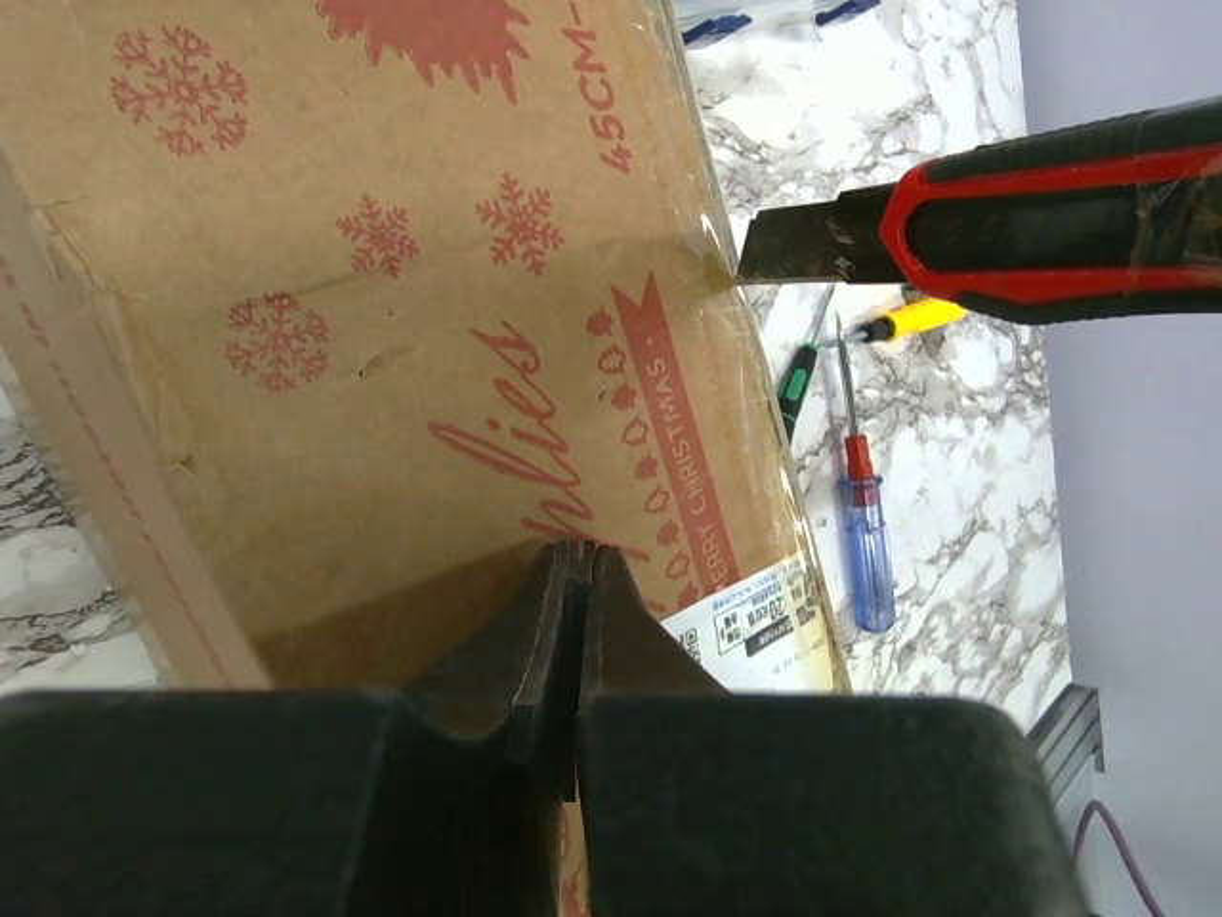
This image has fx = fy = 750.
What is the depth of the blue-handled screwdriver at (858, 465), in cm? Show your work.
True size ≈ 17.5 cm
Edge pixels: (845, 340), (877, 630)
Size in the image = √((877 - 845)² + (630 - 340)²) = 292 px
Depth = focal length × true size / size in the image = 750 × 17.5 / 292 = 44.9 cm
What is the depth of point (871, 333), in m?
0.446
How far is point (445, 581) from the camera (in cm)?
13.7
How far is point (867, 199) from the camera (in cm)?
15.6
